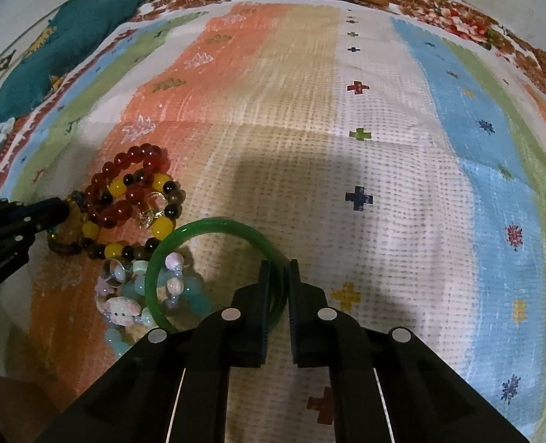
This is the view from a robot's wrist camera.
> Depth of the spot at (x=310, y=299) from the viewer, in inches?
The camera is 3.4 in from the spot at (x=310, y=299).
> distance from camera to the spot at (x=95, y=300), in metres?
The spot at (x=95, y=300) sits about 0.115 m away.
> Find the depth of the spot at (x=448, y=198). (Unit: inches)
It's 4.9 in away.
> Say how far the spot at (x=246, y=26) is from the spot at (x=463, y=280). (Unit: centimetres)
It comes to 40.7 cm.
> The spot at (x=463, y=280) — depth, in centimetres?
It's roughly 10.2 cm from the lens.
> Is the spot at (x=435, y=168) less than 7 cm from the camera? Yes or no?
No.
